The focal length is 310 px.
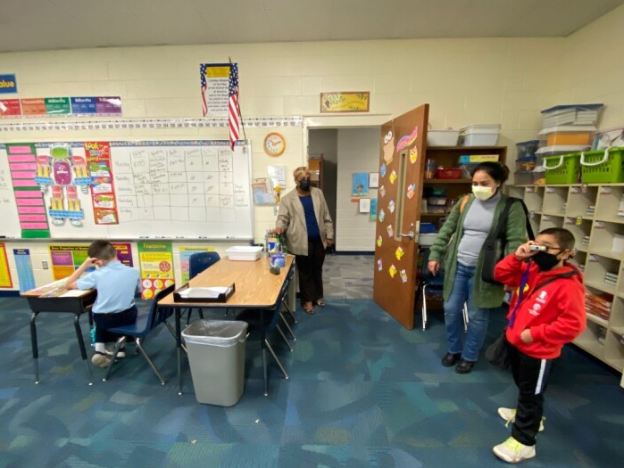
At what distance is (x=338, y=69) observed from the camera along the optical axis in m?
3.65

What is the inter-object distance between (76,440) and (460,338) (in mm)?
2803

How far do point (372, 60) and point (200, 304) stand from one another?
10.5 feet

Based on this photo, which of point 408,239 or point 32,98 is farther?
point 32,98

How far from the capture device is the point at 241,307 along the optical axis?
191cm

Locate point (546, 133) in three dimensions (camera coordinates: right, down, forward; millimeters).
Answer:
(2268, -958, 3178)

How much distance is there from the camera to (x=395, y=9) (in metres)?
3.01

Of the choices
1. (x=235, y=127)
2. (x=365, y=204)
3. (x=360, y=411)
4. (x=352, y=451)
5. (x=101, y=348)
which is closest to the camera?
(x=352, y=451)

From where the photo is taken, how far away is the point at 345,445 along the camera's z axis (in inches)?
68.9

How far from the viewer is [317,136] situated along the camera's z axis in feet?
22.7

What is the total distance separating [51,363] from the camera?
101 inches

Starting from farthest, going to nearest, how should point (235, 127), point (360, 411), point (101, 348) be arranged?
point (235, 127)
point (101, 348)
point (360, 411)

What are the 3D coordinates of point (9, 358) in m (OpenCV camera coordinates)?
(-2.66, 1.11, 2.62)

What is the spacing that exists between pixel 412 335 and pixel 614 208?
1.94 meters

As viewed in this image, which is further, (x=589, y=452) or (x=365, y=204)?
(x=365, y=204)

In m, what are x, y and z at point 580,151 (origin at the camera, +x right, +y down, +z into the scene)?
(2.50, -0.75, 3.05)

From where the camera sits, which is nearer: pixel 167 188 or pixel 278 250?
pixel 278 250

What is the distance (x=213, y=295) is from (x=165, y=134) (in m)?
2.61

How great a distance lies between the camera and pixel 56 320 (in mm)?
3432

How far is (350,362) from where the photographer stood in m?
2.62

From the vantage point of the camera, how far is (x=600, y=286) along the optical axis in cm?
260

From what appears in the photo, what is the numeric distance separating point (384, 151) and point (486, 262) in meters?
1.95

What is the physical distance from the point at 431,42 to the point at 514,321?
3.18m
